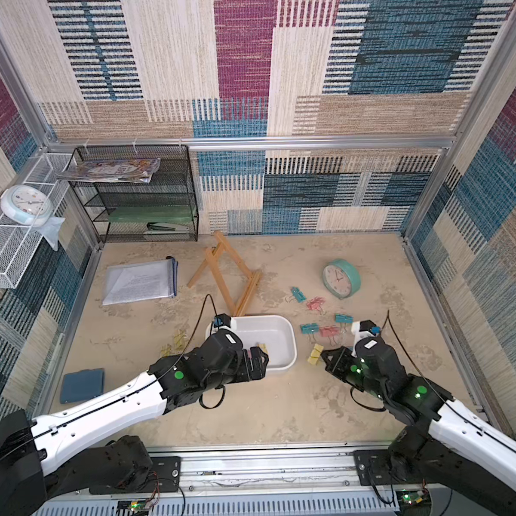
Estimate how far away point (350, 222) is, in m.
1.235
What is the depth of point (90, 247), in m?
1.237
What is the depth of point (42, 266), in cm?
93.4
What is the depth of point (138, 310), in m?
1.040
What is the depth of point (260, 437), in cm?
79.9
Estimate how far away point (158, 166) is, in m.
0.937
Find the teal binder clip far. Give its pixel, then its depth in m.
(299, 295), 1.044 m
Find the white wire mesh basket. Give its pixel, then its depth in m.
(31, 205), 0.768 m
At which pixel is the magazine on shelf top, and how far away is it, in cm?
(132, 170), 87.9 cm
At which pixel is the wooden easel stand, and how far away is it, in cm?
(211, 254), 87.4 cm
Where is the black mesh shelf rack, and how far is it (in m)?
(120, 211), 1.116 m
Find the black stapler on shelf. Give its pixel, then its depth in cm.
(153, 228), 112.7 cm
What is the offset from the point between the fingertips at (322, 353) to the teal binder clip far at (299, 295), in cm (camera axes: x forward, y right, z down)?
23.5, -1.7, -12.4
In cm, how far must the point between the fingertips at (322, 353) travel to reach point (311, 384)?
12.6
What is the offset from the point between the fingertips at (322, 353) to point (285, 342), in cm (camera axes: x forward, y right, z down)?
13.5, -7.3, 0.4
